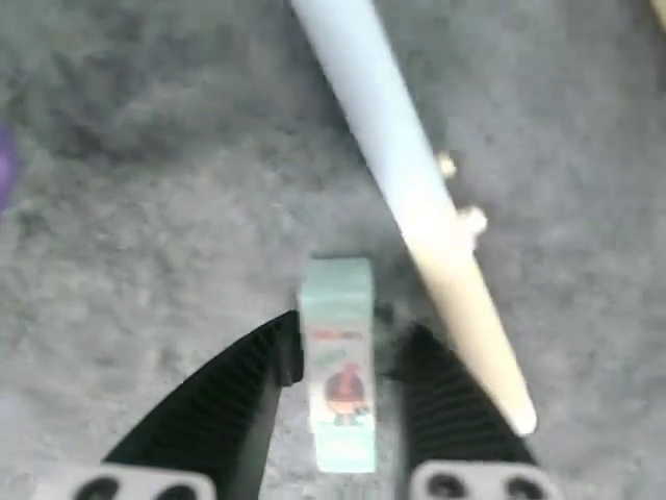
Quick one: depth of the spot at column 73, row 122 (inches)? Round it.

4 in, roughly.

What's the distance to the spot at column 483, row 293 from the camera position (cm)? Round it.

Estimated at 11 cm.

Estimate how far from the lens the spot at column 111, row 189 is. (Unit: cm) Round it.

Approximately 11 cm.

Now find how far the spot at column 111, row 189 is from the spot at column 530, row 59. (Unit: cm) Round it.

Just about 9 cm.

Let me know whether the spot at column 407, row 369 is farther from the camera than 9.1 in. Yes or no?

No

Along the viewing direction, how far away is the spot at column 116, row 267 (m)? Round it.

The spot at column 116, row 267 sits about 0.12 m away.

